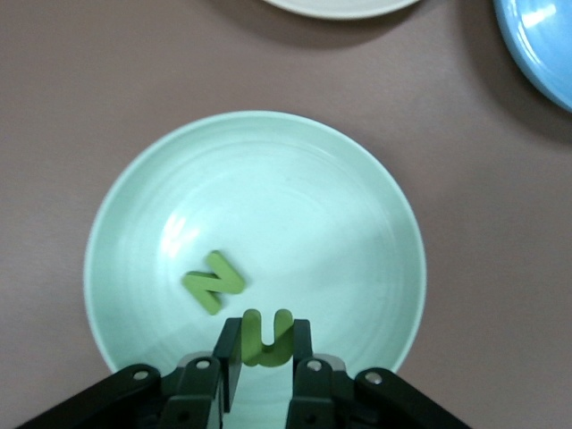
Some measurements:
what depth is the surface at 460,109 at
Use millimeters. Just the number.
228
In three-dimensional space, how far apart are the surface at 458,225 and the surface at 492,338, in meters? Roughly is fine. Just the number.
0.08
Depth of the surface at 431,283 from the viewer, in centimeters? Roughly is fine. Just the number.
23
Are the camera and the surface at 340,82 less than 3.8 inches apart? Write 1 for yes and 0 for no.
0
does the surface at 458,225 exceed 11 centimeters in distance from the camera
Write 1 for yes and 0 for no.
1
